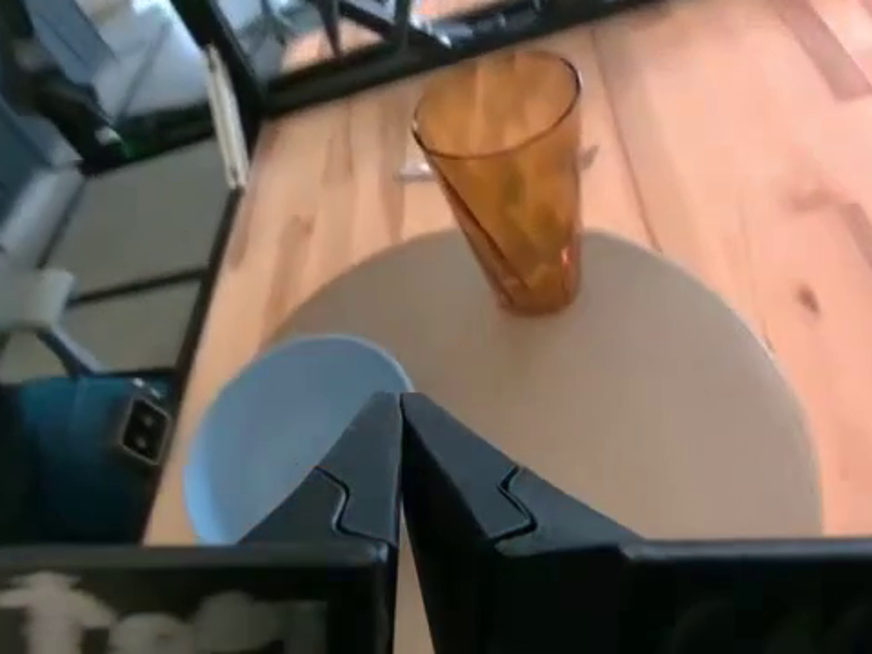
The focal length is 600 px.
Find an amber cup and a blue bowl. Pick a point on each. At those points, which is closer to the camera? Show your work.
Amber cup: at (495, 120), depth ≈ 35.5 cm
Blue bowl: at (277, 418), depth ≈ 40.0 cm
Comparison: 35.5 < 40.0
Answer: amber cup
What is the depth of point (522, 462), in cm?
35.9
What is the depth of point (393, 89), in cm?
66.0
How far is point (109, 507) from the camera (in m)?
0.735
